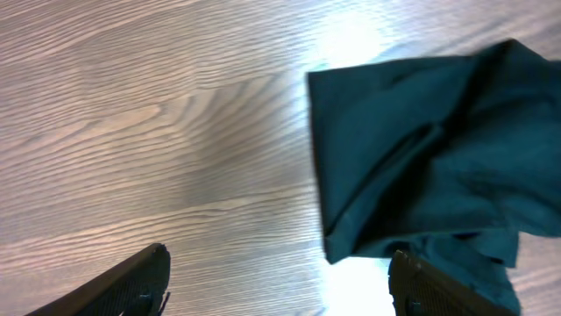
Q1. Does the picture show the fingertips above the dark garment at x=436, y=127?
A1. no

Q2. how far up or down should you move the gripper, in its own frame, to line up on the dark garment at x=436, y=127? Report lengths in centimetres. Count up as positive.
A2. -3.0

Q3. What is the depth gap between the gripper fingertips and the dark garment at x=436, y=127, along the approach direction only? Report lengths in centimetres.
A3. 21.2

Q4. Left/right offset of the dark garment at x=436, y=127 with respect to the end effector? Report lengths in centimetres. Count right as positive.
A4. 16.4

